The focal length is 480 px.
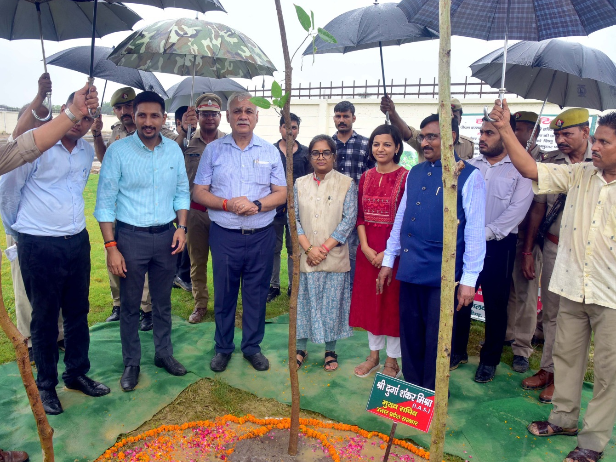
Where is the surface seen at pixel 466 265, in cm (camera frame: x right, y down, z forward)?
(106, 23, 320)

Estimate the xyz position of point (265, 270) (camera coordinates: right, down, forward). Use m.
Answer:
(-0.37, 0.33, 4.06)

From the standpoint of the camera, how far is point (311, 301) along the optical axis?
159 inches

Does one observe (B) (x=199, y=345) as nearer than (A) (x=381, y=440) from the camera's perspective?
No

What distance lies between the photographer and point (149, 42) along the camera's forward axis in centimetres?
344

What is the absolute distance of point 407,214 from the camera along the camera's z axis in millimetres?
3394

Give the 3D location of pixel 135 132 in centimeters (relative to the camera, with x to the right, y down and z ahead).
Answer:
(-135, -77, 372)

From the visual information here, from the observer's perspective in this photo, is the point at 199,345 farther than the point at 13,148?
Yes

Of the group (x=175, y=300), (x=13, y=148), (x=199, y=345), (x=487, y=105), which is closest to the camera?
(x=13, y=148)

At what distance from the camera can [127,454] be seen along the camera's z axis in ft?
9.73

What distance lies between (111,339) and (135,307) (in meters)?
1.07

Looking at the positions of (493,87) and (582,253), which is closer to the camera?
(582,253)

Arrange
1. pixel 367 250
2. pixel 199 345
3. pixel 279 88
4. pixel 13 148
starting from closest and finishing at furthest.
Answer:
pixel 279 88 → pixel 13 148 → pixel 367 250 → pixel 199 345

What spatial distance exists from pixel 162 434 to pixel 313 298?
5.08 ft

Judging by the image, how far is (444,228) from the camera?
6.33ft

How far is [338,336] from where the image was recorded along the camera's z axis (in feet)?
13.6

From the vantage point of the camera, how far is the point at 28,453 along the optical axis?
290 centimetres

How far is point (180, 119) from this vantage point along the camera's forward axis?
5421 mm

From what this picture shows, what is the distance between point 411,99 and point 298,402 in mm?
11236

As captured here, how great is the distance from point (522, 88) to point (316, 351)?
3.18 m

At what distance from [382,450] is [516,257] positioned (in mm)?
2190

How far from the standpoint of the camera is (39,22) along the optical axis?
328cm

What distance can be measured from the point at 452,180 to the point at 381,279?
70.6 inches
